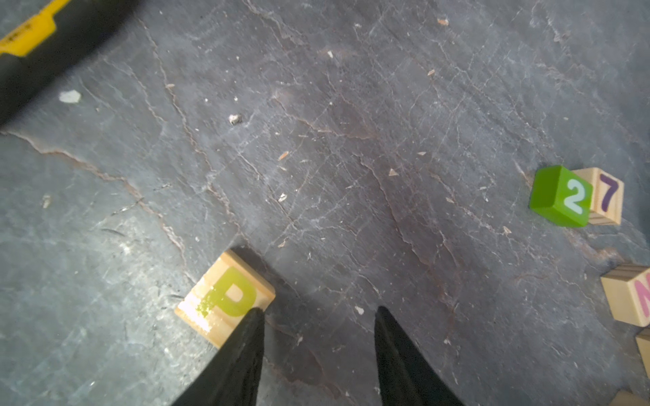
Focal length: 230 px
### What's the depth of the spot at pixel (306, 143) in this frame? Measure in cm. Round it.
Depth: 13 cm.

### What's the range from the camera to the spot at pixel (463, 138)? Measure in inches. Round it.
6 in.

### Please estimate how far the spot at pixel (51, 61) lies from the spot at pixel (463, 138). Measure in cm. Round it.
22 cm or so.

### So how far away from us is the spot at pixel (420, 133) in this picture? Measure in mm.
I'd estimate 146 mm.

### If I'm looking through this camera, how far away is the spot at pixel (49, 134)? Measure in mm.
102 mm.

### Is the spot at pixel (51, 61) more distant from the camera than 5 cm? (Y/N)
Y

